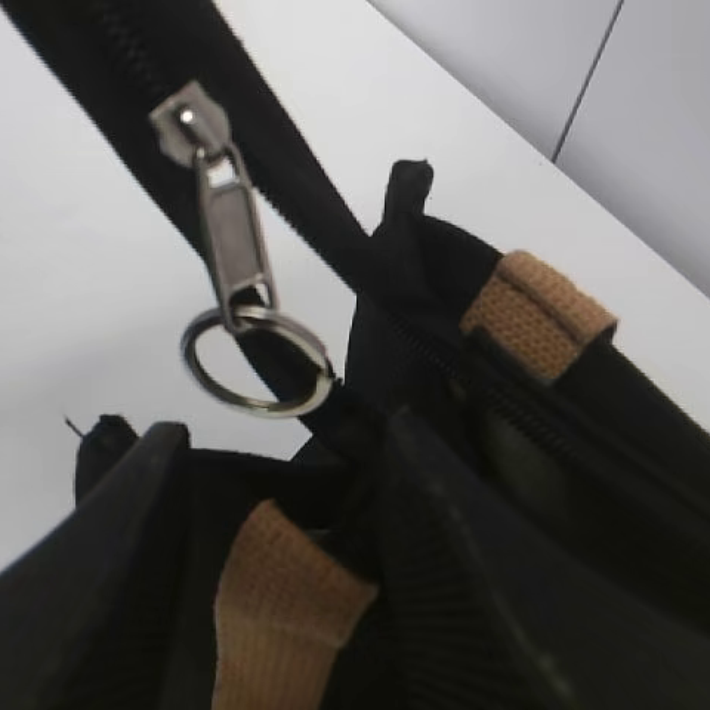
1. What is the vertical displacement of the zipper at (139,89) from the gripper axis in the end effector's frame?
63 mm up in the tool frame.
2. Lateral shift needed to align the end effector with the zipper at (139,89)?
Around 18 mm left.
